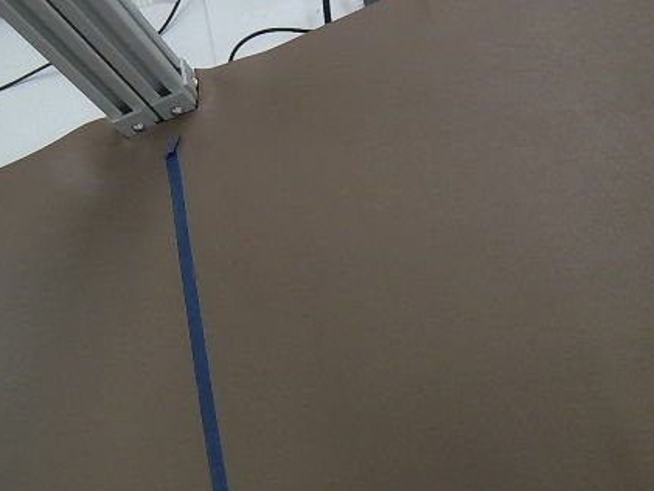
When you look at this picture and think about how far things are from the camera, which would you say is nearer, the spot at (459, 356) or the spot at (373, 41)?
the spot at (459, 356)
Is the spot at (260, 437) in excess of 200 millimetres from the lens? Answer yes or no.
yes
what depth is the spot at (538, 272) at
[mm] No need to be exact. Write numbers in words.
four hundred seven millimetres
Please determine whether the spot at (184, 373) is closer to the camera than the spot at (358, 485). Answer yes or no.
no
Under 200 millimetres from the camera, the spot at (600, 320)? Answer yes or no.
no
